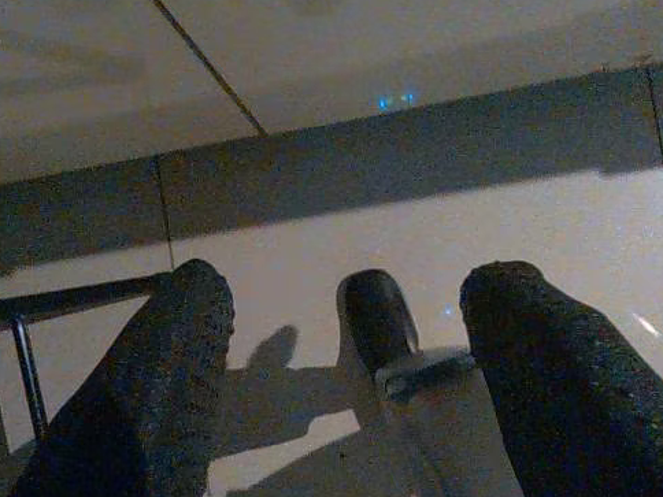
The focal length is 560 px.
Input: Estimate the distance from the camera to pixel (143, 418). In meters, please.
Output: Approx. 0.064m.
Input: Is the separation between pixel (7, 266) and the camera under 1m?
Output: Yep.
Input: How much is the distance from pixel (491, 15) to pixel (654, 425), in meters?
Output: Approx. 0.366m.
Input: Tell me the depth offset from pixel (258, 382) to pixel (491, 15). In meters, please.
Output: Approx. -0.267m.
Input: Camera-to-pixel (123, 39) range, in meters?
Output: Approx. 0.316m.
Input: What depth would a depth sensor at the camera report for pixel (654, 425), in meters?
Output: Approx. 0.062m.
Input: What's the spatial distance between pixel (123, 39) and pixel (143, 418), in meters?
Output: Approx. 0.306m.
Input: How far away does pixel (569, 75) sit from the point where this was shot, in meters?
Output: Approx. 0.532m.
